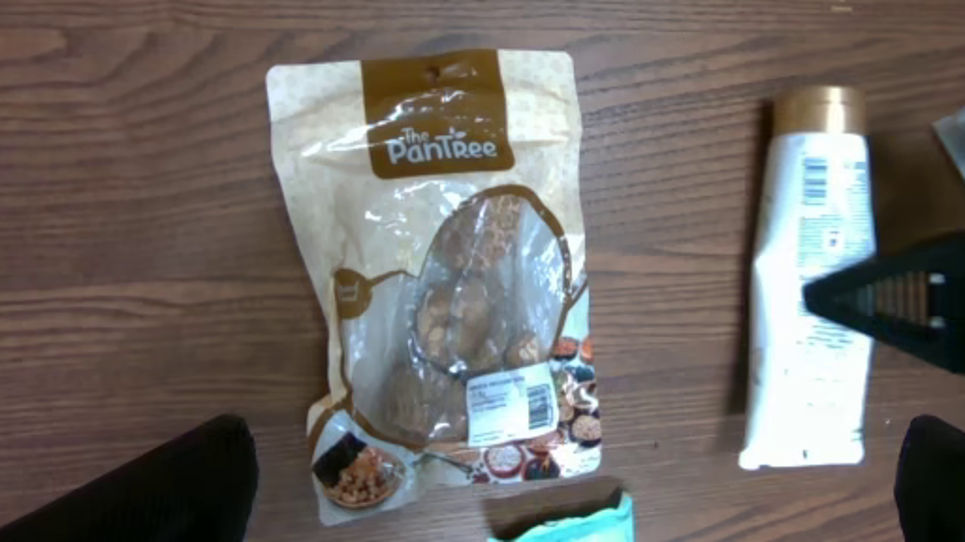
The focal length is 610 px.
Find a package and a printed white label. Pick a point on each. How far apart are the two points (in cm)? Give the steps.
Package: at (427, 142), depth ~ 29.6 cm
Printed white label: at (512, 396), depth ~ 31.5 cm
Difference across the image ~ 13.4 cm
Depth difference = 31.5 - 29.6 = 1.9 cm
Straight-line distance = sqrt(difference across the image**2 + depth difference**2) = sqrt(13.4**2 + 1.9**2) = 13.5 cm
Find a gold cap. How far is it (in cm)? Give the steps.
Position in the image: (821, 108)
Edge pixels: (773, 111), (863, 109)
Size in pixels = sqrt((863 - 773)**2 + (111 - 109)**2) = 90 px
Actual size ~ 4.8 cm
Depth = focal length * actual size / size in pixels = 610 * 4.8 / 90 = 32.5 cm
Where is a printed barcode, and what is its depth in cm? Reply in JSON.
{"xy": [813, 164], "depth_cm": 33.1}
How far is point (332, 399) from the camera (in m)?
0.293
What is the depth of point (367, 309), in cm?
28.9
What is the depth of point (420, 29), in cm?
32.1
